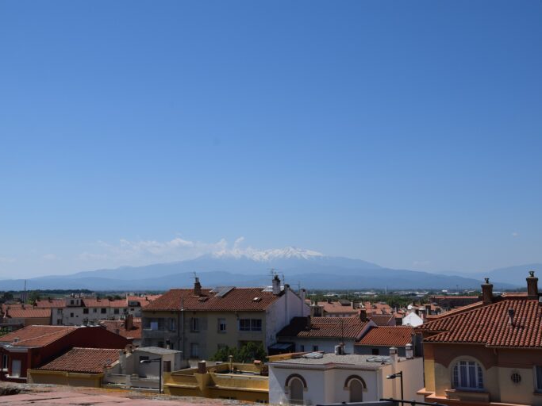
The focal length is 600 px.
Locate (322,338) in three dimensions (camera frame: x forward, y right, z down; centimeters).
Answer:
(5053, 434, 1149)

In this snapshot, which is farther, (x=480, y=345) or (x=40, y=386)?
(x=480, y=345)

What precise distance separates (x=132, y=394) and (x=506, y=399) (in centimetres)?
2081

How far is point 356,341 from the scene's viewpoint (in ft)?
164

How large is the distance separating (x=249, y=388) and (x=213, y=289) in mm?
28962

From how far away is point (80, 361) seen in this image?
124 ft

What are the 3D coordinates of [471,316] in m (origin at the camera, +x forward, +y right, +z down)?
(26.99, 8.99, 5.11)

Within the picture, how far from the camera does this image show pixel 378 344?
4892 centimetres

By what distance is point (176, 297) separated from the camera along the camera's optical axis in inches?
2352

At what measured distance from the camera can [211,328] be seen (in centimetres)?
5443

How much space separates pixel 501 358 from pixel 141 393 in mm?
20429

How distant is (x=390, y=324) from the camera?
71907 millimetres

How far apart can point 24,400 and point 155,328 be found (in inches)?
2061

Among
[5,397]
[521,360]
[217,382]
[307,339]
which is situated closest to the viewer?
[5,397]

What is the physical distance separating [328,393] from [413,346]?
26.7 ft

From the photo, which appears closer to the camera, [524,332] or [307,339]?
[524,332]

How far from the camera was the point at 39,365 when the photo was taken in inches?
1519

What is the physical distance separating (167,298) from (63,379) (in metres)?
23.7

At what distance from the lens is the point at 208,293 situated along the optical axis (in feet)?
200

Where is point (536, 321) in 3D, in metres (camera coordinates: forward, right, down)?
(25.03, 10.98, 4.93)

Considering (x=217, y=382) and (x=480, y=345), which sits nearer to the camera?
(x=480, y=345)

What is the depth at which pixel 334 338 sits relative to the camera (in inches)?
1974

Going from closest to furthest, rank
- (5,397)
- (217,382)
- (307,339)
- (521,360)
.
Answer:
(5,397) < (521,360) < (217,382) < (307,339)
